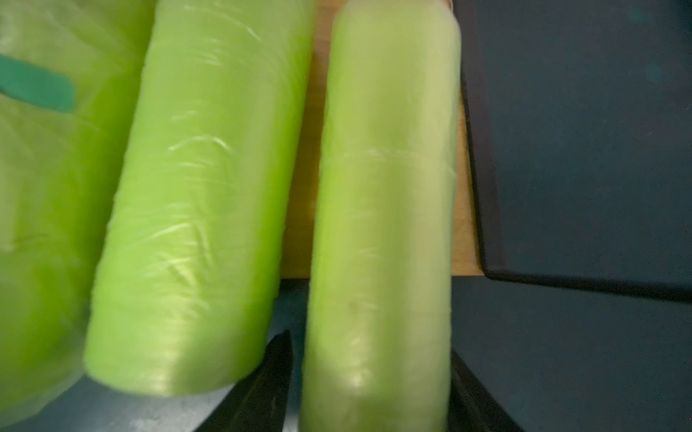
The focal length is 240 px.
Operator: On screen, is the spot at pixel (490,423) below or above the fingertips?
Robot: below
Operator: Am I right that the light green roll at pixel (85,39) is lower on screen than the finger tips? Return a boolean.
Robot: false
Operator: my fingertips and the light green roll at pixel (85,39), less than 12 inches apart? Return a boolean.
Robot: true
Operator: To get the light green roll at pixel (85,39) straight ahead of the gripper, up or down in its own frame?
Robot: up
